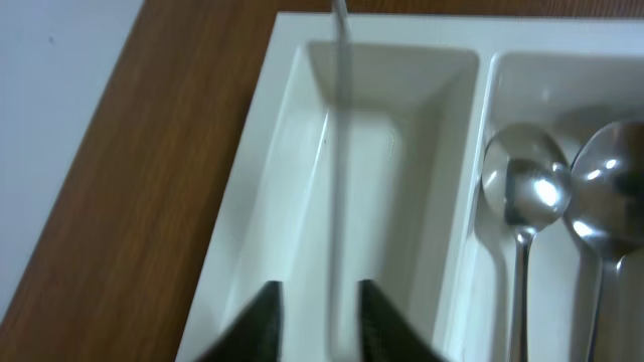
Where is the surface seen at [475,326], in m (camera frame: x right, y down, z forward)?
(0.082, 0.078, 0.176)

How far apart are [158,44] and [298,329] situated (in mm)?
281

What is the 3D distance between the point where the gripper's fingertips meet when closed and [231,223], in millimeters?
98

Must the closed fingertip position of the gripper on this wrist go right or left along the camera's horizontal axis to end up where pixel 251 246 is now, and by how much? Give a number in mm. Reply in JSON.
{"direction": "left", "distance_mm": 38}

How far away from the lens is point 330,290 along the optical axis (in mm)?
201

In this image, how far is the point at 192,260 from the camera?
0.239 meters

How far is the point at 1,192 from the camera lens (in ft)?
0.825

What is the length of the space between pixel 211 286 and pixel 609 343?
0.199m

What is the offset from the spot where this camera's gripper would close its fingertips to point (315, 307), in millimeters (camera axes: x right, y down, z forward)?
(-4, 44, 107)

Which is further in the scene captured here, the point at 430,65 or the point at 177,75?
the point at 177,75

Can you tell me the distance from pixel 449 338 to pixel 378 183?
0.096 meters

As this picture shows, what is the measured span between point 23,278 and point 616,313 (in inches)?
16.55

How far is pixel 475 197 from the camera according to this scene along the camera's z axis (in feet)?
0.539

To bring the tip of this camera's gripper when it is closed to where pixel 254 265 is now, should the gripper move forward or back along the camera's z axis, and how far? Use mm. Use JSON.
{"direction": "forward", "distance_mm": 87}

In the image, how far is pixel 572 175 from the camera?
0.175m

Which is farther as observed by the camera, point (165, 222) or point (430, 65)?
point (165, 222)

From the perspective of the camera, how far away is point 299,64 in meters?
0.192

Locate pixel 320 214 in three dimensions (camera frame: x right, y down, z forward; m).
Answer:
(-0.002, 0.022, 0.217)

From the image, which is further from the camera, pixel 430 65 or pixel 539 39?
pixel 430 65

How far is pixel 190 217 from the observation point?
24.9cm

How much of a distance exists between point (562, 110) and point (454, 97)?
6.1 centimetres

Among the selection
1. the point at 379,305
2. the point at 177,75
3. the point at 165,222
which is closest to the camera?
the point at 379,305

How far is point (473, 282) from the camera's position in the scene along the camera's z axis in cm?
18.1

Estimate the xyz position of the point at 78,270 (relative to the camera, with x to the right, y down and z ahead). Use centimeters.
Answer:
(-20.3, 7.4, 26.8)

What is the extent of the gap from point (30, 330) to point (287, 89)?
11.59 inches

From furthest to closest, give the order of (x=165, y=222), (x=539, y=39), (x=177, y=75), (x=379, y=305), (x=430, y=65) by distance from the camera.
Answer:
(x=177, y=75), (x=165, y=222), (x=430, y=65), (x=539, y=39), (x=379, y=305)

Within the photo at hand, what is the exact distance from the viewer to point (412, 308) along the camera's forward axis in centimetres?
17.7
